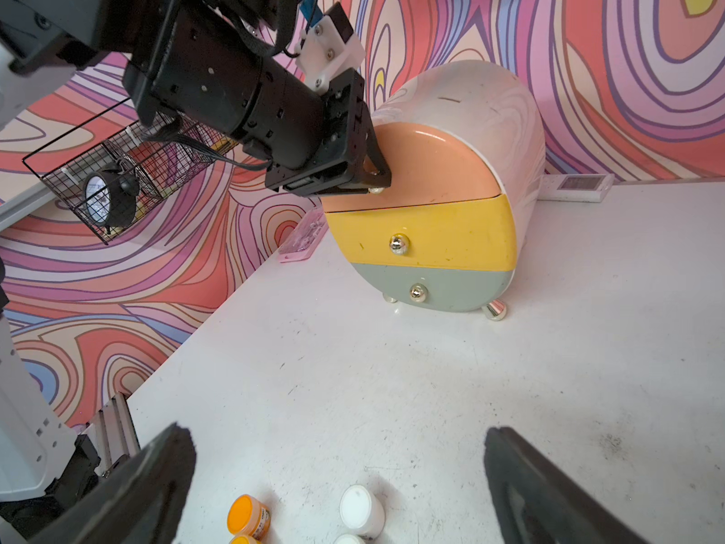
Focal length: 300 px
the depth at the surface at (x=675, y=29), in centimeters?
38.1 centimeters.

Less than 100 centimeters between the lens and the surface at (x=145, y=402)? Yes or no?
Yes.

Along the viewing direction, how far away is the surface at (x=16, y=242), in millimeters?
510 millimeters.

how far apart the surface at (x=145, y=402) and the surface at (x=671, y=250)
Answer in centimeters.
85.9 centimeters.

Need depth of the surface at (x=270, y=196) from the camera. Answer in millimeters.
844 millimeters.

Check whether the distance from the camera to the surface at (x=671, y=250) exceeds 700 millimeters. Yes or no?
No.

